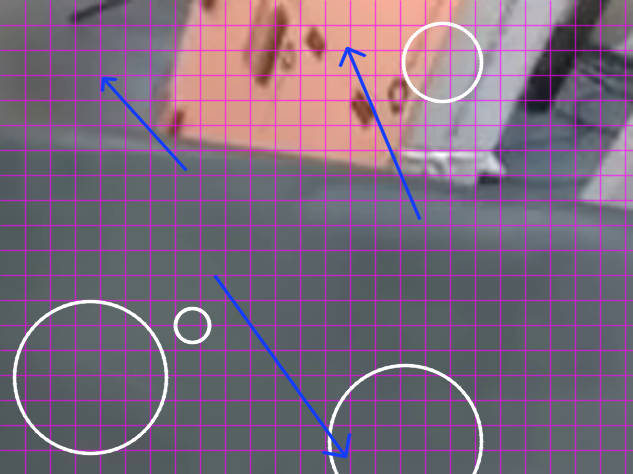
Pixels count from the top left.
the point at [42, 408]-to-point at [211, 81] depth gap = 138.9 cm.
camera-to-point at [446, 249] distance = 37.1 cm.
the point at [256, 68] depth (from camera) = 149.6 cm.
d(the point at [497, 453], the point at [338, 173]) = 12.6 cm.
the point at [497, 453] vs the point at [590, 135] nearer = The point at [497, 453].
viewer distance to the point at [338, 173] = 38.7 cm.
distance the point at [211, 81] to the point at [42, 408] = 142.0 cm.
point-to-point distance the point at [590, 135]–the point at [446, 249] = 221.2 cm.
